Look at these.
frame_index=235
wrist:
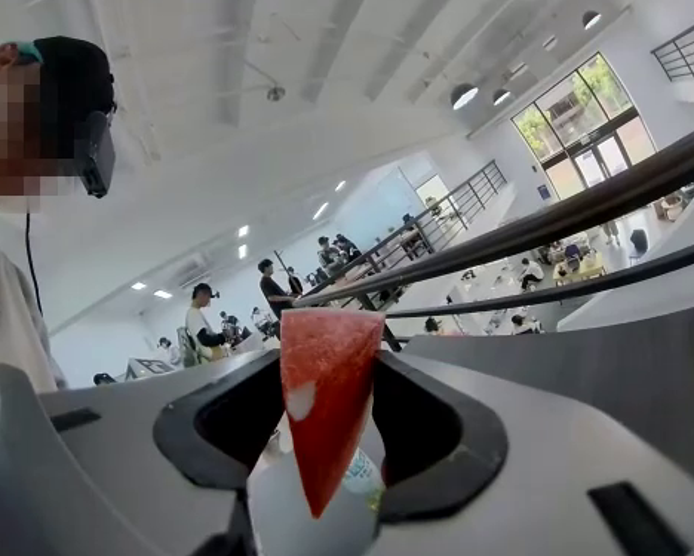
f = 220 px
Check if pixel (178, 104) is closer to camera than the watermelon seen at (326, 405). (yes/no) No
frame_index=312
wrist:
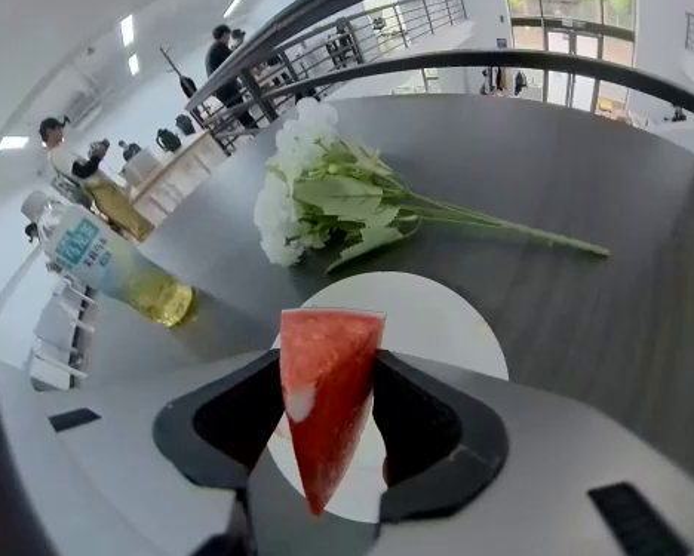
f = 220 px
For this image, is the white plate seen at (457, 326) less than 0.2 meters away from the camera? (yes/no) Yes
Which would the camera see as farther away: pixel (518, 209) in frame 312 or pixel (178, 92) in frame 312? Pixel (178, 92) in frame 312
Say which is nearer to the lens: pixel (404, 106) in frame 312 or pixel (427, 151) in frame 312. Pixel (427, 151) in frame 312
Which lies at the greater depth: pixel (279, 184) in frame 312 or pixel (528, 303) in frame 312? Pixel (279, 184) in frame 312
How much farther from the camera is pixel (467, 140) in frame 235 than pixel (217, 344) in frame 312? 4.93 meters
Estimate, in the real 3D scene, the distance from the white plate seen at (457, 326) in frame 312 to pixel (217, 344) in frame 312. About 0.20 meters
